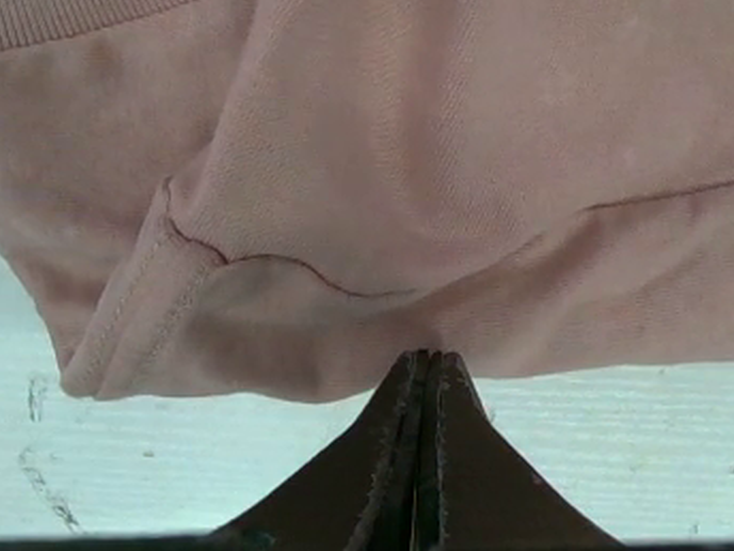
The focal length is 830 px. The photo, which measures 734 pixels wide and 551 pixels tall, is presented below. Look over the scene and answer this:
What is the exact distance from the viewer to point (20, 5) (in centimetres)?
13.1

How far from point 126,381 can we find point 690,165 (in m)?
0.11

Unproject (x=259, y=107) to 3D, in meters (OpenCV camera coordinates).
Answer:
(-0.017, -0.026, 0.133)

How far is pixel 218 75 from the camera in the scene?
138 mm

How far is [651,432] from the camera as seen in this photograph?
0.612ft

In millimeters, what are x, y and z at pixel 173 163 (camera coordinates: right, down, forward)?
(-32, -19, 145)

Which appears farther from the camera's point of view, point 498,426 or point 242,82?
point 498,426

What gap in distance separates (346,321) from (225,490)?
61 mm

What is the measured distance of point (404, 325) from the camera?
6.16 inches

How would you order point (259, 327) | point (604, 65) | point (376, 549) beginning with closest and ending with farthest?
point (376, 549) < point (604, 65) < point (259, 327)

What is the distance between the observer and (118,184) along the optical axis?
146 millimetres

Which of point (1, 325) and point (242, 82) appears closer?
point (242, 82)

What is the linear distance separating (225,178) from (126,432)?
73 millimetres

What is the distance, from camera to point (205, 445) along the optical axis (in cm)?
18.8

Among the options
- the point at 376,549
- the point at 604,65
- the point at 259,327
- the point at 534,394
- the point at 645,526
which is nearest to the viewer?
the point at 376,549

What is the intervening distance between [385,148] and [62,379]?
2.96 inches

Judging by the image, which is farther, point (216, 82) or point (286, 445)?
point (286, 445)

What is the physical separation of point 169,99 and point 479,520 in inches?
3.58

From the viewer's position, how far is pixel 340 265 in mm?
148

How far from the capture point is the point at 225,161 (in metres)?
0.14

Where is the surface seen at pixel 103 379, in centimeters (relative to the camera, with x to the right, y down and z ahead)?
(-4.8, 1.9, 16.1)

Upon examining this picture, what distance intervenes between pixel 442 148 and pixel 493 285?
0.03m

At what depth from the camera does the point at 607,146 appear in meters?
0.14
